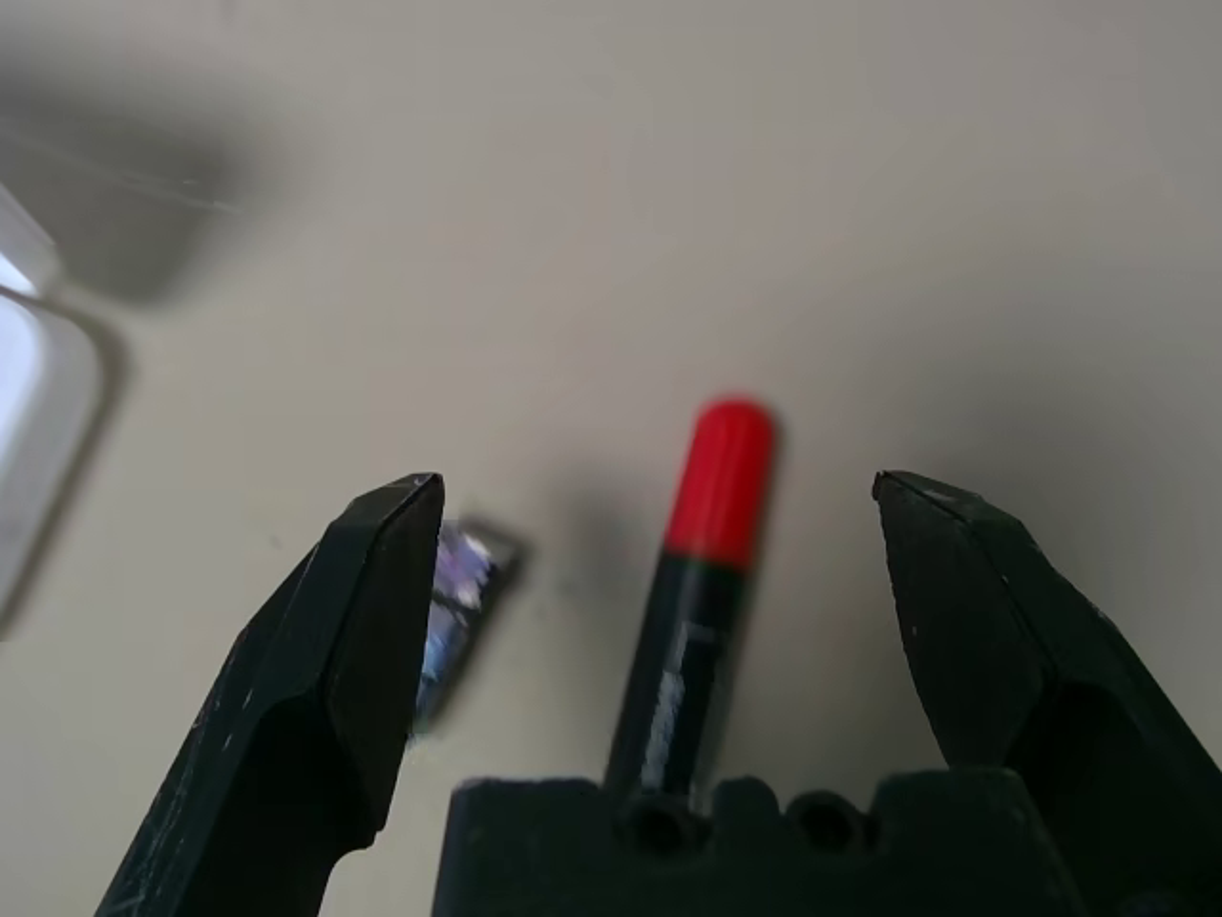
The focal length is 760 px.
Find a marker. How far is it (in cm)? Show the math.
Location: (707, 558)
Edges: (652, 589), (737, 611)
Size in pixels = √((737 − 652)² + (611 − 589)²) = 88 px
Real size ≈ 1.7 cm
Depth = focal length × real size ÷ size in pixels = 760 × 1.7 ÷ 88 = 14.7 cm
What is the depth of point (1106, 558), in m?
0.145
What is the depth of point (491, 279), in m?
0.173
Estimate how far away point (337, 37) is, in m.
0.190
